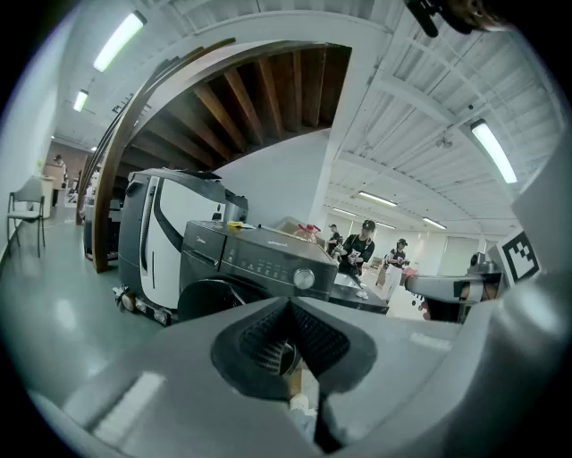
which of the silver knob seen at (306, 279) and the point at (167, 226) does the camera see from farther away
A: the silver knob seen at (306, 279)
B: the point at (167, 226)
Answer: B
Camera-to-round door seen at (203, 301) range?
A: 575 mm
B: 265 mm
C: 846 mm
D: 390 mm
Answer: D
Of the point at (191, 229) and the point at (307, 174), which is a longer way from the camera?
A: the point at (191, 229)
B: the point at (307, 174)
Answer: B
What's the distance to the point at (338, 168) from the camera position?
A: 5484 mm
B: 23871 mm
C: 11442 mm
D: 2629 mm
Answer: D
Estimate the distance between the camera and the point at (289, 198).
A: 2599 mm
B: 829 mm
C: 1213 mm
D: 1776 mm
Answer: D
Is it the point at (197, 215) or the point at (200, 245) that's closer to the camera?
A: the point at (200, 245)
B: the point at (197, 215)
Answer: A
